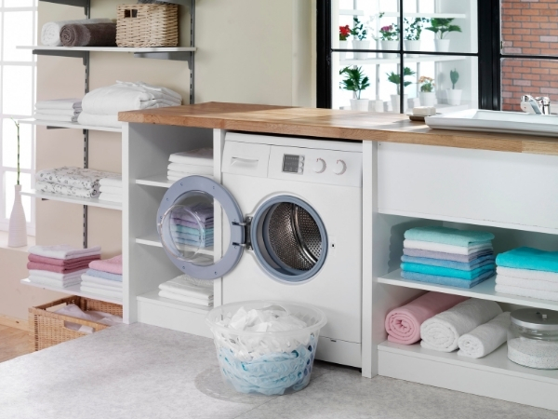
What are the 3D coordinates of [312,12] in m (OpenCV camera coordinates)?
(0.16, -0.94, 3.89)

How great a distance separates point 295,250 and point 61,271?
1.44 metres

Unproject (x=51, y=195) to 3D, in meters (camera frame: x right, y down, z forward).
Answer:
(-1.18, -0.07, 4.22)

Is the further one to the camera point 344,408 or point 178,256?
point 178,256

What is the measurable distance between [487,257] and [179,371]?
1227mm

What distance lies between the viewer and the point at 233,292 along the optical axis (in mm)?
3334

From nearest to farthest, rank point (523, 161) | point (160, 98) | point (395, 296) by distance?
point (523, 161) → point (395, 296) → point (160, 98)

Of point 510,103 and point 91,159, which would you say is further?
point 91,159

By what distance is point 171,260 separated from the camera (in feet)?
11.6

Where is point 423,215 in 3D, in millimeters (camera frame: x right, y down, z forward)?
(506, 21, 2850)

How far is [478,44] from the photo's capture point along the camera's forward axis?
11.4 feet

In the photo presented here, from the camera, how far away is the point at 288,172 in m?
3.11

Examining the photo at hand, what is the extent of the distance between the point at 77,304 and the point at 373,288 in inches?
82.8

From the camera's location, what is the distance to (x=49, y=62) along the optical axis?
4.69 m

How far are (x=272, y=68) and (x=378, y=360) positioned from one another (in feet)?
5.09

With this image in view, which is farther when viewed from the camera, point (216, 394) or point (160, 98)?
point (160, 98)

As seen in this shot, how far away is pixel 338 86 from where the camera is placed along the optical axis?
155 inches

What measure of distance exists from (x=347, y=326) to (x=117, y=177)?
1636 millimetres

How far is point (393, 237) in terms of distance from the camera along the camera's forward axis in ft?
10.1

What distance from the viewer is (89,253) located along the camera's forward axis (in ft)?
14.1

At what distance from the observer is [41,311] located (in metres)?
4.18

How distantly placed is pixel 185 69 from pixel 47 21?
3.33 ft

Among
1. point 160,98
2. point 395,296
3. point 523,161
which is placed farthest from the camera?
point 160,98
